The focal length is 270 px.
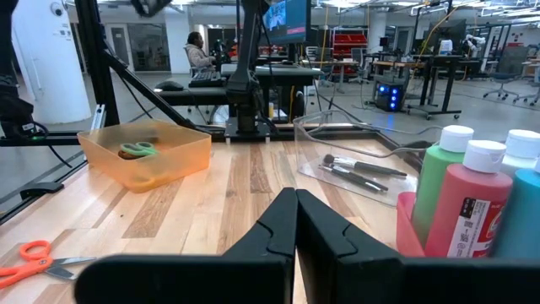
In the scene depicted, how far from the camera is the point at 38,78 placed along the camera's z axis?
3.149 metres

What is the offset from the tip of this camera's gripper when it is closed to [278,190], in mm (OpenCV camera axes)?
(3, 47, 389)

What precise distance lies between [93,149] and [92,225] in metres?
0.220

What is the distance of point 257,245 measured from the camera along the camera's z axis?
0.063 metres

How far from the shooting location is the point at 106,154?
1.670 ft

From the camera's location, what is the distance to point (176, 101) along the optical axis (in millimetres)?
1157

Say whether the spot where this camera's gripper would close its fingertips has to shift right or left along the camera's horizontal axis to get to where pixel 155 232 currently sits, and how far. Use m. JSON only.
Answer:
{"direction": "left", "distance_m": 0.171}

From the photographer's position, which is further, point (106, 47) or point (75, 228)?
point (106, 47)

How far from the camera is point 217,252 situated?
346 millimetres

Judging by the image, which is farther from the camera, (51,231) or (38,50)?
(38,50)

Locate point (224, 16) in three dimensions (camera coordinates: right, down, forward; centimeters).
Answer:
(-66.9, -202.0, 402.6)

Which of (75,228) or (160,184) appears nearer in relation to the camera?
(75,228)

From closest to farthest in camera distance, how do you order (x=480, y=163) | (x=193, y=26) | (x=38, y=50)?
(x=480, y=163) → (x=38, y=50) → (x=193, y=26)

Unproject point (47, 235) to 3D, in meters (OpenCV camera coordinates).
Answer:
(-0.306, 0.112, 0.375)

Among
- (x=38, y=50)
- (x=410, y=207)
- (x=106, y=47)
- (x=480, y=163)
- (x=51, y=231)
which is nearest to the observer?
(x=480, y=163)

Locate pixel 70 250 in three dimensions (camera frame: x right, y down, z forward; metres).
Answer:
(-0.254, 0.123, 0.347)

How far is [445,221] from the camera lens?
10.28 inches

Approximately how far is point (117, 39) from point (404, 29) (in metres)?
4.430

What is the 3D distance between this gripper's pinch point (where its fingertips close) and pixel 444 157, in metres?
0.242

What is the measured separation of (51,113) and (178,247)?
396.0 centimetres

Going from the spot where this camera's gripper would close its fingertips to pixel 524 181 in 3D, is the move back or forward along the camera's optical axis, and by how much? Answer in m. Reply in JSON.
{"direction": "forward", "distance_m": 0.125}

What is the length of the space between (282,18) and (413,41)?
3978mm

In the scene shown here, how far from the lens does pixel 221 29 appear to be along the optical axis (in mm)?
4078

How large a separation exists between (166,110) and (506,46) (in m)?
5.712

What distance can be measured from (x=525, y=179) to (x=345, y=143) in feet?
1.658

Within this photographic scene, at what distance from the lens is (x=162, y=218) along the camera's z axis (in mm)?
415

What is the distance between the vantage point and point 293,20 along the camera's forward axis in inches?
43.79
